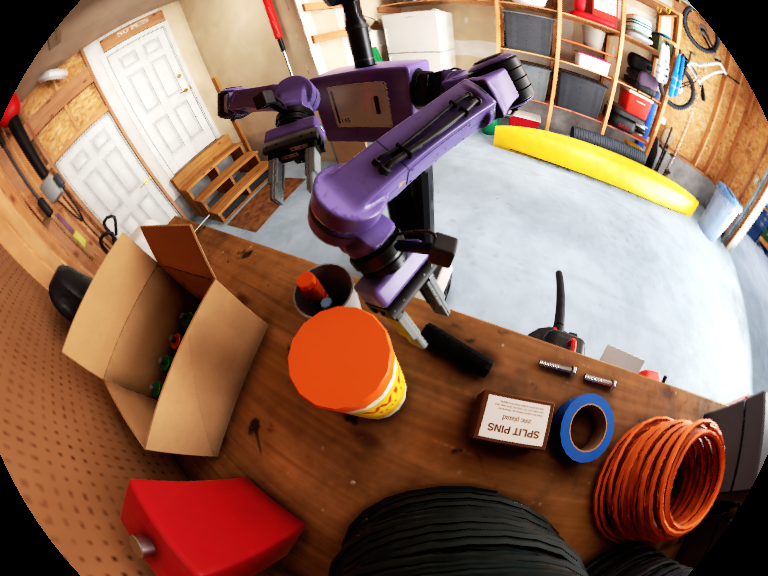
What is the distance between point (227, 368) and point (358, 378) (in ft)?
1.033

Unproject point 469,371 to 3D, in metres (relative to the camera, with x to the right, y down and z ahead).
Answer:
(0.135, 0.132, 0.369)

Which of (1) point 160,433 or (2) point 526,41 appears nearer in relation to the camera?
(1) point 160,433

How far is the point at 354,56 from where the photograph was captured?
49.5cm

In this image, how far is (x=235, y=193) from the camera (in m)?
2.486

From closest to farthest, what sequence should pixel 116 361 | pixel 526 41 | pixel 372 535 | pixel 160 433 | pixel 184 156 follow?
pixel 372 535, pixel 160 433, pixel 116 361, pixel 526 41, pixel 184 156

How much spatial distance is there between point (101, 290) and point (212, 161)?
3.294 metres

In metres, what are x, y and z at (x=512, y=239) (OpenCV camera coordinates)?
(0.965, -0.364, 1.702)

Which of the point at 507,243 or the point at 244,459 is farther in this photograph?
the point at 507,243

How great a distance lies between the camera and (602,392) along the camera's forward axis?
0.293 meters

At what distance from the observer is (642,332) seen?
1.104 meters

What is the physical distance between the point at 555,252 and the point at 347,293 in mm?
1783

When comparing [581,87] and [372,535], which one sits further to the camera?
[581,87]

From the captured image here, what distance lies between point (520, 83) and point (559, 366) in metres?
0.447

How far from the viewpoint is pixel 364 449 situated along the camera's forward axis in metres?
0.328

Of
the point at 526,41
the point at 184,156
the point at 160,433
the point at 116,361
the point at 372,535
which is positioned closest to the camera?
the point at 372,535

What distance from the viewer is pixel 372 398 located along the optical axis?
0.199 meters

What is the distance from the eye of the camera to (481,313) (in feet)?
4.738

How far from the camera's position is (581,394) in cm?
30.4

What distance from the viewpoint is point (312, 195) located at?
0.229 meters

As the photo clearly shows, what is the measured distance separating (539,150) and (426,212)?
2166mm

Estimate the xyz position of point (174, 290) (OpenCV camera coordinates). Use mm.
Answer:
(-499, 6, 456)

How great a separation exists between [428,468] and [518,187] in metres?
2.420
